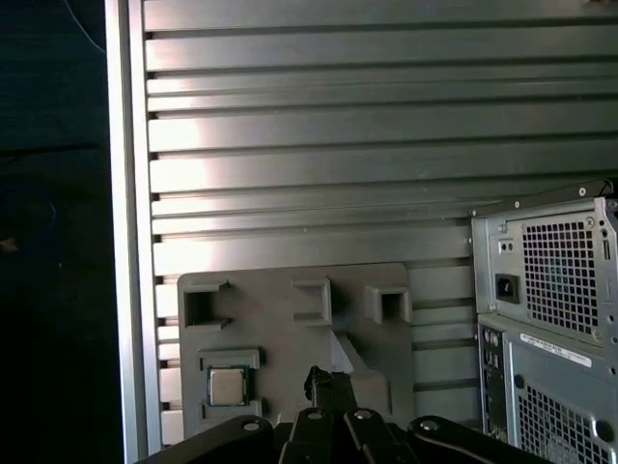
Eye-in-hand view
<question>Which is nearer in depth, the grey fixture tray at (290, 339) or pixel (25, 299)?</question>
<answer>The grey fixture tray at (290, 339), by the look of it.</answer>
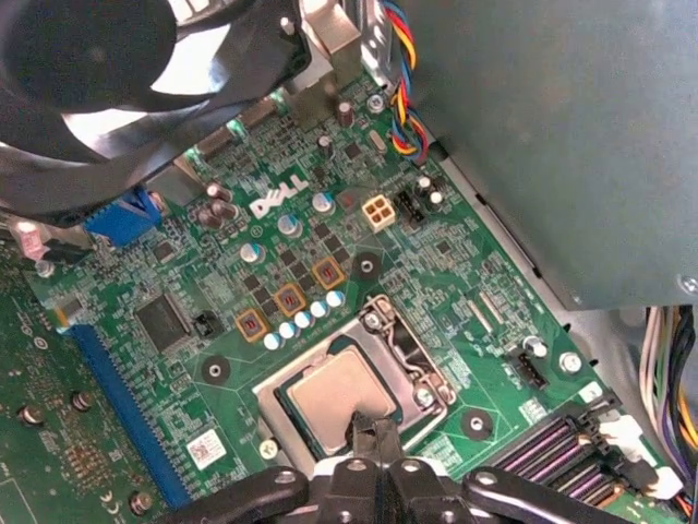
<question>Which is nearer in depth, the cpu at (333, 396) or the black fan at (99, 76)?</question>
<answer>The black fan, by the look of it.</answer>
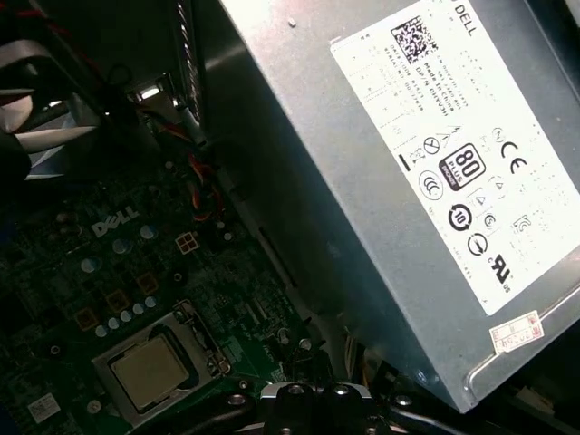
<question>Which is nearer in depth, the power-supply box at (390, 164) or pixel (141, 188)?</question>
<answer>The power-supply box at (390, 164), by the look of it.</answer>
